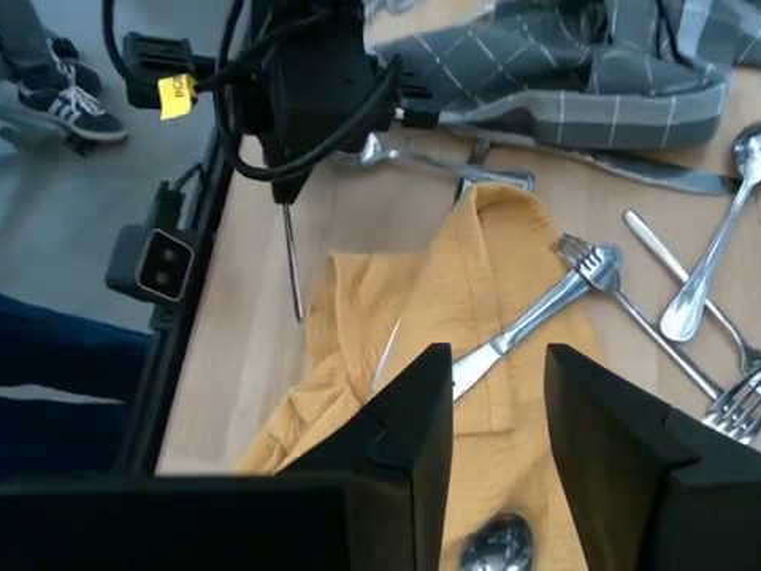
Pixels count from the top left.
To place the fork at pixel 757,362 at the shiny silver metal spoon at pixel 376,157, the robot would have to move it horizontally to the left in the image.
Vertical direction in the photo, the shiny silver metal spoon at pixel 376,157 to the fork at pixel 757,362: down.
